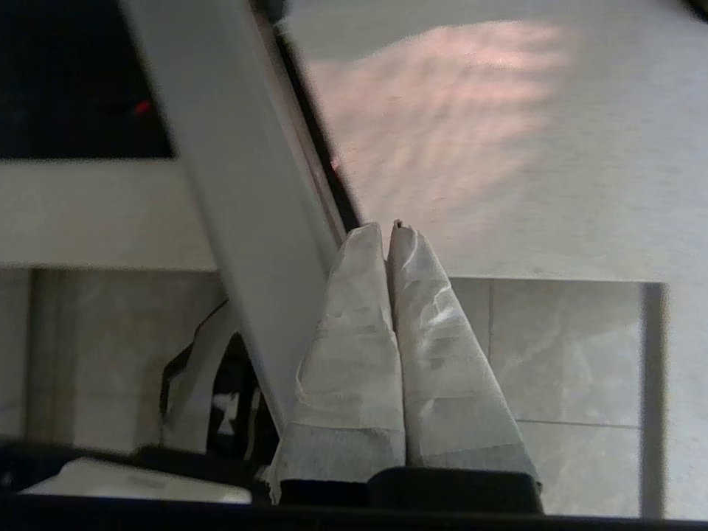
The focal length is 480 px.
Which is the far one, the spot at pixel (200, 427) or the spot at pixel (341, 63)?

The spot at pixel (200, 427).

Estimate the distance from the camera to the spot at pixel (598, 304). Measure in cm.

41.2 cm.

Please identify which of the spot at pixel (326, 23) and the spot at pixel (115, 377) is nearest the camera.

The spot at pixel (326, 23).

